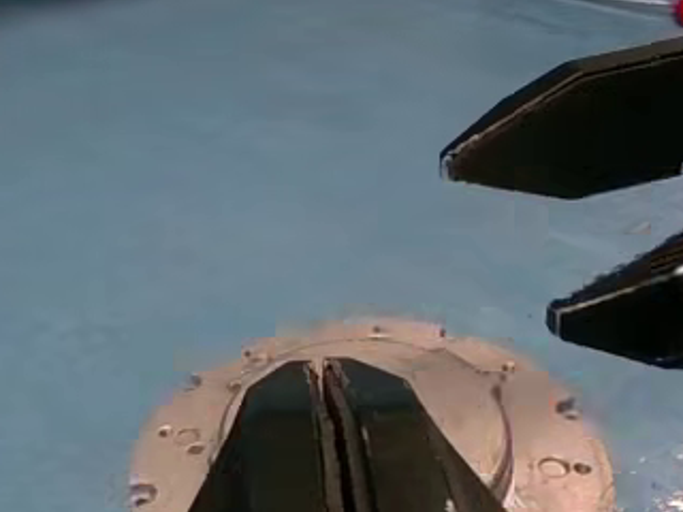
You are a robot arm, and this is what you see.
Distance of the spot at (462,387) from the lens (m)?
0.165 meters
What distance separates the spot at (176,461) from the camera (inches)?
6.1 inches
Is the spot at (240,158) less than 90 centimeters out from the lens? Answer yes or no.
Yes
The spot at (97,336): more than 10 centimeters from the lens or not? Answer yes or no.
Yes
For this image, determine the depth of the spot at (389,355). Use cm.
17.5 centimeters
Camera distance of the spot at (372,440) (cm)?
7.7 centimeters
